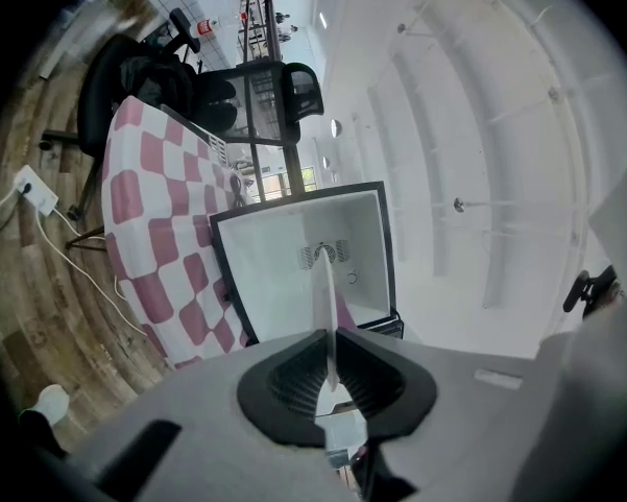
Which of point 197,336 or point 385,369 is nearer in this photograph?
point 385,369

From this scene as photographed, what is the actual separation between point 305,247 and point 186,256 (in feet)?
1.36

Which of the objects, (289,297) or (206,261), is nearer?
(206,261)

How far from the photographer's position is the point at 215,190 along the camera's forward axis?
1.543ft

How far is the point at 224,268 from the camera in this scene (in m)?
0.41

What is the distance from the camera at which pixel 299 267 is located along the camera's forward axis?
647mm

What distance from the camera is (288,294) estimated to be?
663 millimetres

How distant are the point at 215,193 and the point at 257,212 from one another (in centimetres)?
21.9

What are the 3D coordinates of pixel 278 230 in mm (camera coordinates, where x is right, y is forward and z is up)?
(-140, 615, 83)

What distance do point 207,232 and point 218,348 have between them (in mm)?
310

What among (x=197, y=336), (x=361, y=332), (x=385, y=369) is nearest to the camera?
(x=385, y=369)

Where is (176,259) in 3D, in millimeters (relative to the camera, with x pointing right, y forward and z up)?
(-289, 278, -16)

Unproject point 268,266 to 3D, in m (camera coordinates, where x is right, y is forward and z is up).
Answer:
(-0.185, 0.638, -0.064)

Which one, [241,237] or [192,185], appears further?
[241,237]

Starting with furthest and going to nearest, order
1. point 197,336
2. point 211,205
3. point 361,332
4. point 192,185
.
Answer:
point 211,205, point 192,185, point 197,336, point 361,332

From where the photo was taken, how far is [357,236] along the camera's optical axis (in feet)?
1.90

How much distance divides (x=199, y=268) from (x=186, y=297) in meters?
0.09

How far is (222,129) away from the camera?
0.57 m

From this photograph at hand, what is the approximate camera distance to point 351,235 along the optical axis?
628 mm

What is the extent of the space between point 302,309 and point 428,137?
4090mm

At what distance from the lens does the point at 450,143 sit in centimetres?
202.2

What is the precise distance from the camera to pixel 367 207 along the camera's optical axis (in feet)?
1.46

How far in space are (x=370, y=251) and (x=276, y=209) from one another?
31.6 cm
